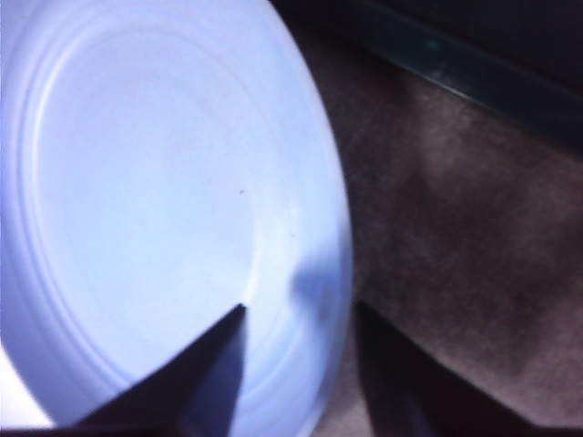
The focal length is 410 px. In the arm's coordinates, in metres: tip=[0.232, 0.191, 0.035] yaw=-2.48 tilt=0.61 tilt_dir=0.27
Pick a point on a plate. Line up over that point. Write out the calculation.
Plate: at (173, 186)
Where the gripper would land: (316, 307)
Gap right in the picture ≈ -0.063 m
Gap up in the picture ≈ 0.035 m
Picture right, in the arm's axes = (cos(yaw), sin(yaw)) = (cos(-2.48), sin(-2.48)) = (-0.789, -0.614)
Picture up, in the arm's axes = (-sin(yaw), cos(yaw)) = (0.614, -0.789)
Move = gap right * picture right + gap up * picture up = -0.063 * (-0.789, -0.614) + 0.035 * (0.614, -0.789) = (0.071, 0.011) m
Target = tip + move = (0.232, 0.191) + (0.071, 0.011) = (0.303, 0.202) m
Length of the move = sqrt(0.071^2 + 0.011^2) = 0.072 m
Lined up before moving (within 0.02 m)? 0.072 >= 0.02, so no
